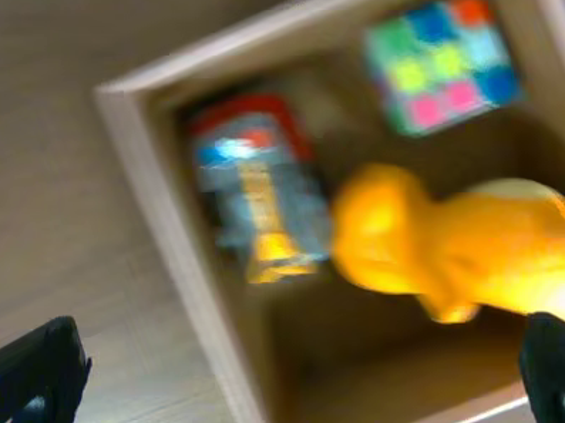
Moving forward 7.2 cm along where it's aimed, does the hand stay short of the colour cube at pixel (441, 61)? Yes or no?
yes

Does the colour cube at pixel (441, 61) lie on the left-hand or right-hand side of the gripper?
From the hand's current position, the colour cube at pixel (441, 61) is to the right.

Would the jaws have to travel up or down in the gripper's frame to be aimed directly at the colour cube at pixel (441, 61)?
For pointing at the colour cube at pixel (441, 61), the required vertical shift in gripper coordinates is up.

